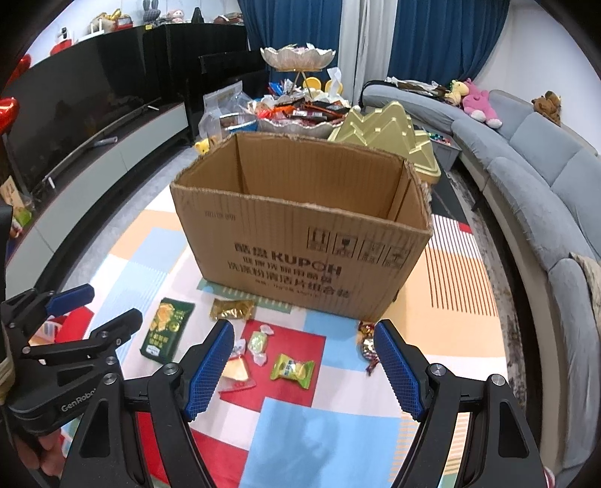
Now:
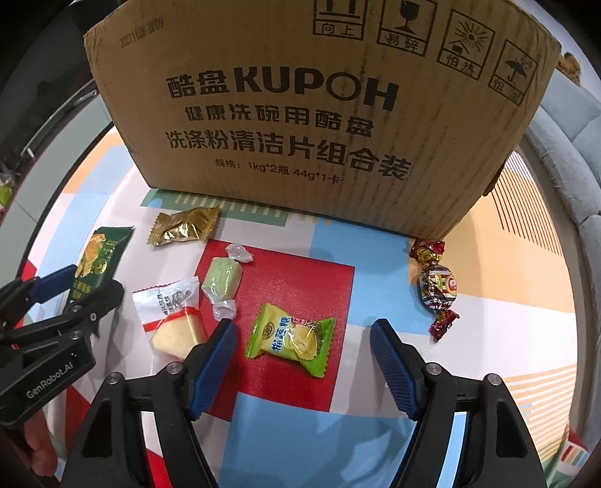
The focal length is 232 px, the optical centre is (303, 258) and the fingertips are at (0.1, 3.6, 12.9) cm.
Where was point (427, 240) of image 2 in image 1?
[366, 322]
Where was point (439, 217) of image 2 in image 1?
[371, 312]
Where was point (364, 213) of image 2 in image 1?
[333, 309]
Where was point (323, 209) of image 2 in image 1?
[311, 306]
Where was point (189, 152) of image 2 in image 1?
[240, 273]
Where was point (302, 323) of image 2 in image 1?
[299, 362]
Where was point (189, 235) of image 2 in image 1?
[237, 316]
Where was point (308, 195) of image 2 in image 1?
[304, 300]
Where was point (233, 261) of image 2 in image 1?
[264, 333]
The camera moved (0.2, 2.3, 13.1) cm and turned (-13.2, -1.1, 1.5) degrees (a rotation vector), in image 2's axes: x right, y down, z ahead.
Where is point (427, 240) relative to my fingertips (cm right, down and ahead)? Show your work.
In image 1: (366, 322)
Lens distortion: too large to triangulate
Estimated depth ≈ 13.0 cm
Right of the camera ≈ 7.7 cm
Down from the camera ≈ -1.2 cm
Offset = (right, down, depth) − fingertips = (7.7, -1.2, 13.0) − (0.1, 3.6, 12.9) = (7.6, -4.8, 0.1) cm
Between the fingers? no
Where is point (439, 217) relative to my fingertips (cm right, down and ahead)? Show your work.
In image 1: (371, 312)
Lens distortion: too large to triangulate
Estimated depth ≈ 11.4 cm
Right of the camera ≈ 7.7 cm
Down from the camera ≈ -2.3 cm
Offset = (right, down, depth) − fingertips = (7.7, -2.3, 11.4) − (0.1, 3.6, 12.9) = (7.6, -5.9, -1.5) cm
Between the fingers? no
